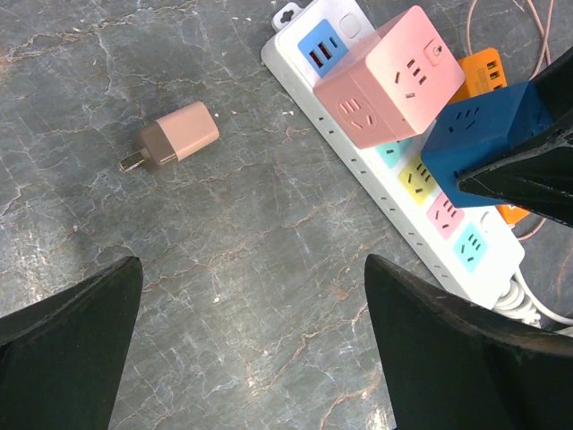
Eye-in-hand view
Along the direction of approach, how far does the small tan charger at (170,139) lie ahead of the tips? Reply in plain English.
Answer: About 96 millimeters.
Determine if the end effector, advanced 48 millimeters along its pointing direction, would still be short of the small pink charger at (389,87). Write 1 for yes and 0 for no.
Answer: 1
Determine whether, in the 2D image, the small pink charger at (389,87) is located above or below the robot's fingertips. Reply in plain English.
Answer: In the 2D image, the small pink charger at (389,87) is above the robot's fingertips.
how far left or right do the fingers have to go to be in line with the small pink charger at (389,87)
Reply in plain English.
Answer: Close to 80 millimeters to the right.
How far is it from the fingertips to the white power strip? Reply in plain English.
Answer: 257 millimeters away.
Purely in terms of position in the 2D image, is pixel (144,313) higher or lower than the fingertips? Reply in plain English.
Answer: In the 2D image, pixel (144,313) appears lower than the fingertips.
